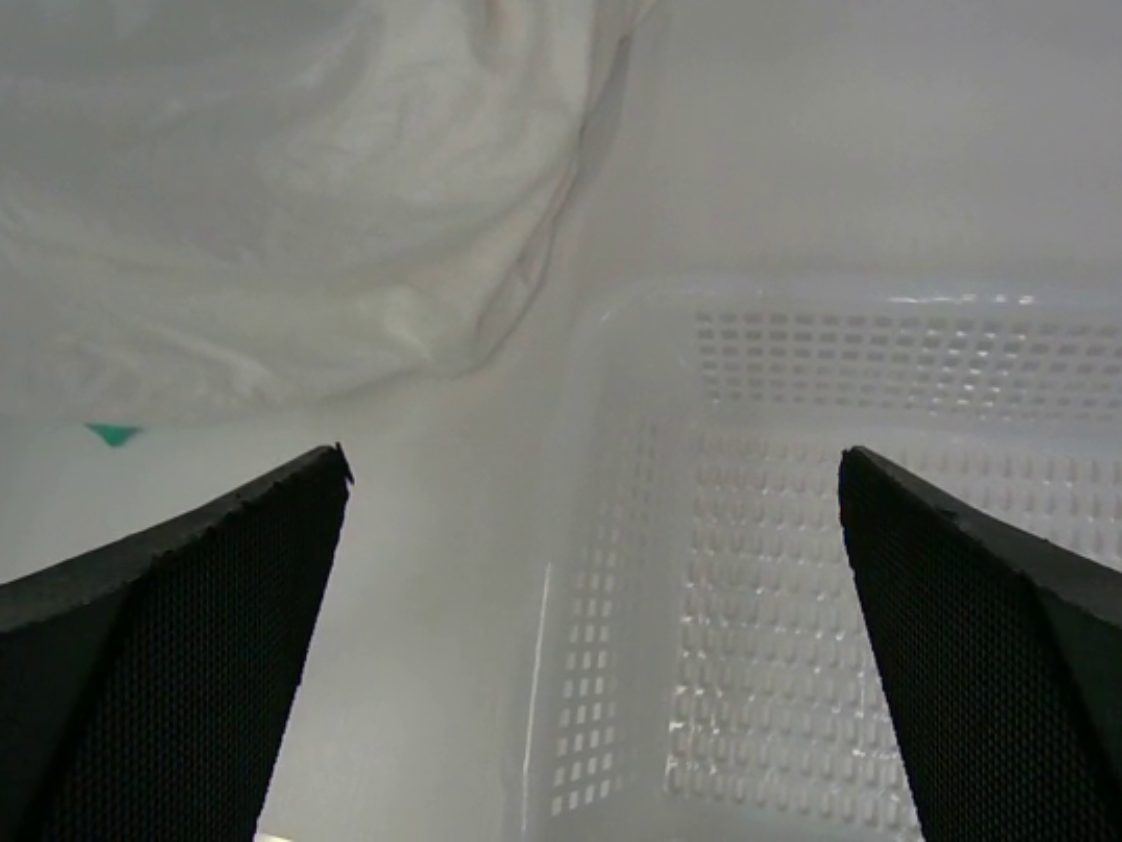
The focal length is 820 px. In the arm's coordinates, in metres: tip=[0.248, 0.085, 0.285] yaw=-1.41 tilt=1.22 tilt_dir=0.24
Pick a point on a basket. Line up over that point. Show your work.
Basket: pixel (712, 707)
Going straight down, the gripper lands at: (705, 573)
Gap right in the picture ≈ 0.001 m
Gap up in the picture ≈ -0.062 m
Picture right, in the arm's axes = (cos(yaw), sin(yaw)) = (cos(-1.41), sin(-1.41)) = (0.160, -0.987)
Picture up, in the arm's axes = (-sin(yaw), cos(yaw)) = (0.987, 0.160)
Move = gap right × picture right + gap up × picture up = 0.001 × (0.160, -0.987) + (-0.062) × (0.987, 0.160) = (-0.061, -0.011) m
Target = tip + move = (0.248, 0.085) + (-0.061, -0.011) = (0.187, 0.074) m
Length of the move = √((-0.061)² + (-0.011)²) = 0.062 m
Lined up before the move (within 0.02 m)? 0.062 ≥ 0.02, so no
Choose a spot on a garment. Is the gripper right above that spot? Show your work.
Garment: pixel (353, 111)
Going straight down, the gripper lands at: (705, 573)
Gap right in the picture ≈ -0.170 m
Gap up in the picture ≈ 0.233 m
Picture right, in the arm's axes = (cos(yaw), sin(yaw)) = (cos(-1.41), sin(-1.41)) = (0.160, -0.987)
Picture up, in the arm's axes = (-sin(yaw), cos(yaw)) = (0.987, 0.160)
Move = gap right × picture right + gap up × picture up = -0.170 × (0.160, -0.987) + 0.233 × (0.987, 0.160) = (0.203, 0.205) m
Target = tip + move = (0.248, 0.085) + (0.203, 0.205) = (0.451, 0.290) m
Length of the move = √(0.203² + 0.205²) = 0.289 m
Lined up (within 0.02 m)? 0.289 ≥ 0.02, so no
